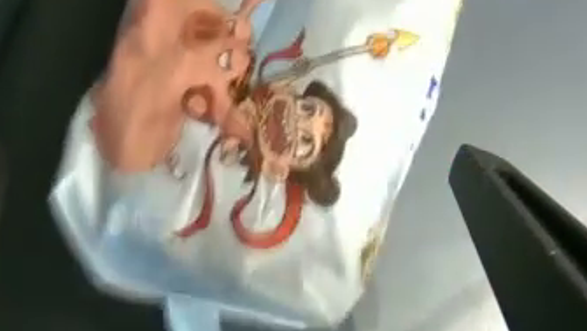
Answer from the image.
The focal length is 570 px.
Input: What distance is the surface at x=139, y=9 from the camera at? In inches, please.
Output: 5.3 inches
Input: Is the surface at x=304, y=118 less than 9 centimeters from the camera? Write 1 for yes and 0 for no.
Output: 0
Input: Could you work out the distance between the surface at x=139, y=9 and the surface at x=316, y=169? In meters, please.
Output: 0.058 meters
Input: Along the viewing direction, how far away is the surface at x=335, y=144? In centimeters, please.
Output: 12.2 centimeters
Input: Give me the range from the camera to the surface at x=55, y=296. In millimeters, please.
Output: 221 millimeters
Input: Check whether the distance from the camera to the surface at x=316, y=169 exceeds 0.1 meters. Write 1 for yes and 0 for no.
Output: 1
